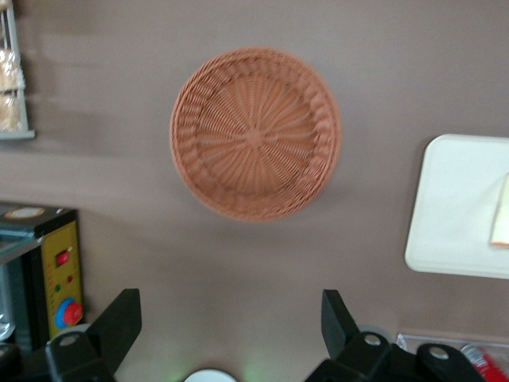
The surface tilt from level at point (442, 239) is 1 deg.
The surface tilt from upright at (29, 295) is 65 deg.
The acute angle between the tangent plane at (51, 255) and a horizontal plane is 89 deg.
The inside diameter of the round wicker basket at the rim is 27.5 cm.
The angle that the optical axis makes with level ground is 76 deg.
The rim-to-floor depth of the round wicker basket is 4.5 cm.
